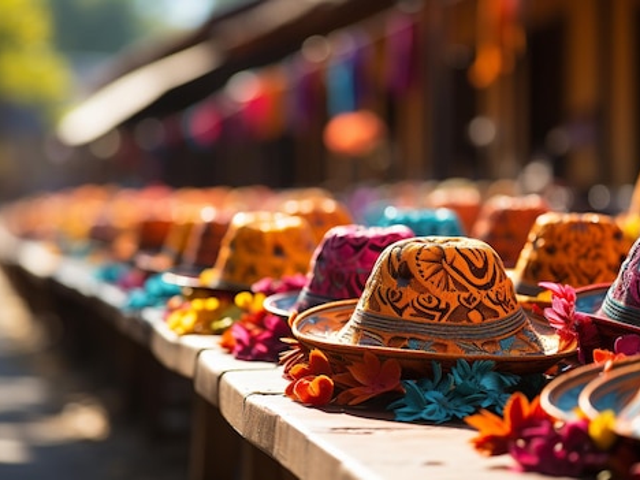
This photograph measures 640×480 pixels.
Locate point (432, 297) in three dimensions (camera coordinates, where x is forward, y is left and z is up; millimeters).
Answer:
(2918, -214, -109)

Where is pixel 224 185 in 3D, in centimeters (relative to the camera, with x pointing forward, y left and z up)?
(2635, 163, 94)

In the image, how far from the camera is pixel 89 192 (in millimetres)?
19095

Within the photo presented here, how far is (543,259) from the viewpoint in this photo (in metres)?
3.74

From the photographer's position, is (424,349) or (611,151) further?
(611,151)

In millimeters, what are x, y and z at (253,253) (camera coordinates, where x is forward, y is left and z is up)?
(4618, 199, -41)

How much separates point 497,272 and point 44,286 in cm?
882

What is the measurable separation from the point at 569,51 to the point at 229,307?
28.9ft

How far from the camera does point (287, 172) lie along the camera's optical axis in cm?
2257

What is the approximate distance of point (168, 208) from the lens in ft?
30.8

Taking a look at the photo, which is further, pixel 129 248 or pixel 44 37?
pixel 44 37

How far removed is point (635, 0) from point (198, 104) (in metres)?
17.2

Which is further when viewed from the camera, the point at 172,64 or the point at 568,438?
the point at 172,64

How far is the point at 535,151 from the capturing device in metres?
13.7

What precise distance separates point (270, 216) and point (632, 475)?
2.93 metres

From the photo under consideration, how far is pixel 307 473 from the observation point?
8.63 feet

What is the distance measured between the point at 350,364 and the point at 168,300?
2801mm

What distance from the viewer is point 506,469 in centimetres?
226

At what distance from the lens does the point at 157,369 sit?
711 cm

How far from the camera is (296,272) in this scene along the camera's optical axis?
4589 mm

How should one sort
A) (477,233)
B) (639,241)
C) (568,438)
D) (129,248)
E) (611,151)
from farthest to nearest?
(611,151), (129,248), (477,233), (639,241), (568,438)

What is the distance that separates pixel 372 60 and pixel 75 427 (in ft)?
21.8

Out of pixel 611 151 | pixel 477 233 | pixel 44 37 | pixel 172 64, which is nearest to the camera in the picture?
pixel 477 233
